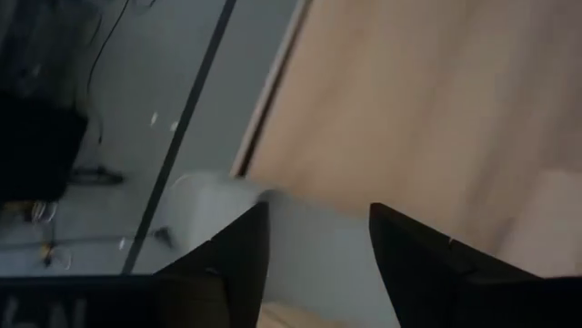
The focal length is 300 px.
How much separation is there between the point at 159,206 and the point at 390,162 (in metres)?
1.534

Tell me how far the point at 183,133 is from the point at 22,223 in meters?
1.463

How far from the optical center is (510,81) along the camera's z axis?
0.732ft

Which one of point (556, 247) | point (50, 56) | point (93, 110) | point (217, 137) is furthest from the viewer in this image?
point (50, 56)

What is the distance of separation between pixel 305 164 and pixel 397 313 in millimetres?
203

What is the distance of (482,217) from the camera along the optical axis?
25.6cm

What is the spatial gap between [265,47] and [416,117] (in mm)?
1334

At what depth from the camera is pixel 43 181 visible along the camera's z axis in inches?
68.73

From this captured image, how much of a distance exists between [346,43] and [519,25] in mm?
136

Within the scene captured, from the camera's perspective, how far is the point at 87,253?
1.736m

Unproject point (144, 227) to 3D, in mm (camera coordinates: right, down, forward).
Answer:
(-802, 323, 1580)

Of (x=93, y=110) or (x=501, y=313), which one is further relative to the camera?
(x=93, y=110)

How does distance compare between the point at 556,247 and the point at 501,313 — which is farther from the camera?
the point at 556,247

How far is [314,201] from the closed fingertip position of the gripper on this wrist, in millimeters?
162

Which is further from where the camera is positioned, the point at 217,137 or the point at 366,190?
the point at 217,137

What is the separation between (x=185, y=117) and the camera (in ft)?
5.187

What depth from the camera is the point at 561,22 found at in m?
0.252

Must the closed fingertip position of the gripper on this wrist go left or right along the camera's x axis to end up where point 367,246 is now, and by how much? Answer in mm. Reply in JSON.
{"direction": "right", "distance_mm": 53}

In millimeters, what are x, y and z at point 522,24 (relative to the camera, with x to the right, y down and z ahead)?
(178, -111, 225)

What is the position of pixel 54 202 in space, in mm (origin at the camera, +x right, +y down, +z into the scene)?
(-1533, 227, 1871)

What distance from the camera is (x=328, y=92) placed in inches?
11.10

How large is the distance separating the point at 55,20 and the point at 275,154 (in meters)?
2.847

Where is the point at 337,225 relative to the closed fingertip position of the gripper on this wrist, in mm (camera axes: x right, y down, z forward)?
(29, 32, 149)

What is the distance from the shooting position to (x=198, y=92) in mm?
1571

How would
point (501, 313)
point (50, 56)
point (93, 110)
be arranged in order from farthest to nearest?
1. point (50, 56)
2. point (93, 110)
3. point (501, 313)

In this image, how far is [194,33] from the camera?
5.362ft

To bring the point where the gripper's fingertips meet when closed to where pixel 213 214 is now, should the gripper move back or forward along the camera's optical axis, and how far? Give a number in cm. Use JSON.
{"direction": "forward", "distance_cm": 14.0}
